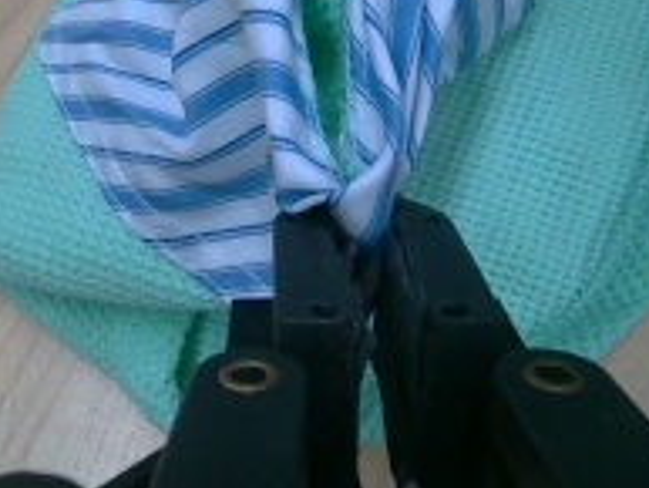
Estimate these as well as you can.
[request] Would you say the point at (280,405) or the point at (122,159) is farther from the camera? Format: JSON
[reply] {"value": "point at (122,159)"}
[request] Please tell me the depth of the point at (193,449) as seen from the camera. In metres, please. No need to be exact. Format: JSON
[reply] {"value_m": 0.06}
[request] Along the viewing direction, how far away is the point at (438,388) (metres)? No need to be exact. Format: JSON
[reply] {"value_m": 0.08}
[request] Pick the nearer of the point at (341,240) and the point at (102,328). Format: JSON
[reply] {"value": "point at (341,240)"}
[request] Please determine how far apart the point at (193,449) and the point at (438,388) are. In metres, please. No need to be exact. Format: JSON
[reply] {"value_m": 0.03}
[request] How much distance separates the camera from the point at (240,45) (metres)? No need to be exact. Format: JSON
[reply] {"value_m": 0.10}
